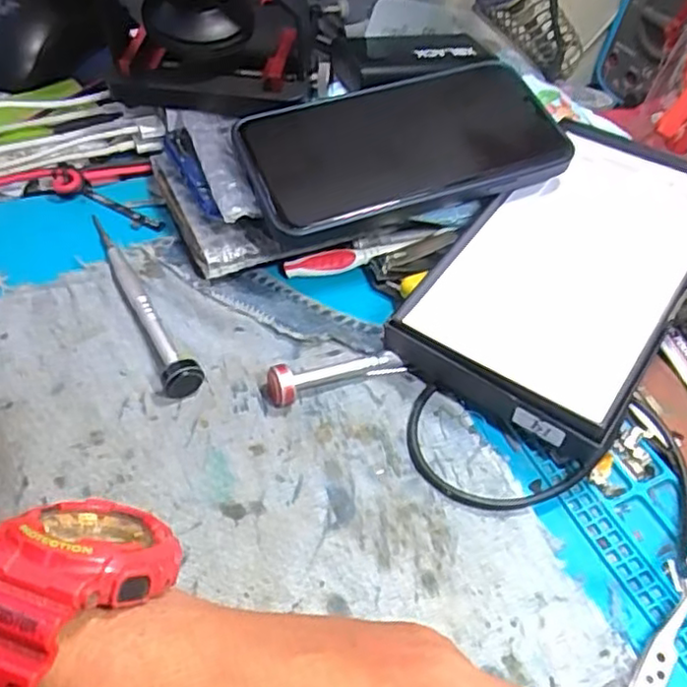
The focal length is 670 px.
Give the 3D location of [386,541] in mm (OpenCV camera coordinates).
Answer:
(17, 77, 259)

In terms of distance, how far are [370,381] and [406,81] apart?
0.17 meters

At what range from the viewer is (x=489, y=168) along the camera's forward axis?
32.5 cm

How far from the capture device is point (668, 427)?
313 mm

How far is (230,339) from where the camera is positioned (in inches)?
12.23

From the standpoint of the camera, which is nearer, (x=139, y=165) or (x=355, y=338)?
(x=355, y=338)

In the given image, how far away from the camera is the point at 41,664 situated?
160 mm

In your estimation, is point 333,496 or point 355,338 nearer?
point 333,496

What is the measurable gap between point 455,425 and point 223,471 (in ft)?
0.33

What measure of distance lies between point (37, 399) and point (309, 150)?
0.17 meters

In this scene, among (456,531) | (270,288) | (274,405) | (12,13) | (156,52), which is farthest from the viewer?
(12,13)

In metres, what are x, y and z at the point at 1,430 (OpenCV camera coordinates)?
(-0.138, 0.035, 0.269)

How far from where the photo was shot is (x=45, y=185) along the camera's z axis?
0.36 metres

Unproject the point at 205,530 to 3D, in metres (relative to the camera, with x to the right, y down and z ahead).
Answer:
(-0.052, 0.070, 0.253)

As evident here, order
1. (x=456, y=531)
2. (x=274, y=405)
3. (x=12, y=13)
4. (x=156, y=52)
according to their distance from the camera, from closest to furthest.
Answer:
(x=456, y=531) < (x=274, y=405) < (x=156, y=52) < (x=12, y=13)

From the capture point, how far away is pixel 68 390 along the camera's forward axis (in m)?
0.28

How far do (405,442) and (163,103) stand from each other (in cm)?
22.9

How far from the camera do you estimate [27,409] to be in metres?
0.28

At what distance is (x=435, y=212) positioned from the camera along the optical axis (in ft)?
1.11

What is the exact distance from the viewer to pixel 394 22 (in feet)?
1.27

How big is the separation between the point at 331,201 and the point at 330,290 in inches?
2.15

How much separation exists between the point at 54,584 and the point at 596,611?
0.19m

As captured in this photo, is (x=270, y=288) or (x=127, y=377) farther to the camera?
(x=270, y=288)
